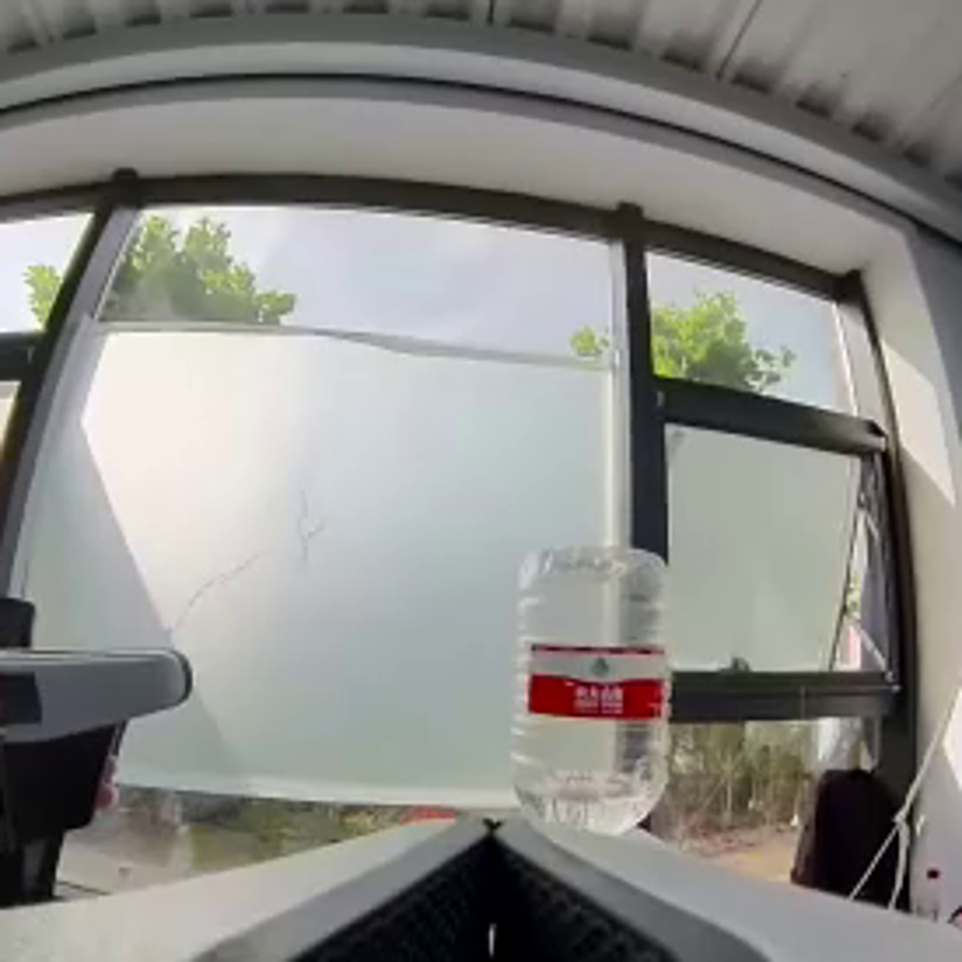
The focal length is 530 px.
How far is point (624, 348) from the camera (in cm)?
141.1
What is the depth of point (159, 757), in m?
1.134
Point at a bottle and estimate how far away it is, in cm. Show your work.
Pixel: (592, 606)
Opposite edges: (518, 687), (665, 693)
Span in pixels = √((665 − 518)² + (693 − 687)²) = 147 px
Real span ≈ 21.1 cm
Depth = focal length × real span ÷ span in pixels = 530 × 21.1 ÷ 147 = 76.1 cm
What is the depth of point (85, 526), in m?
1.201
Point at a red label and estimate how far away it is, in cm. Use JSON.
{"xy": [606, 701], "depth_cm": 70.6}
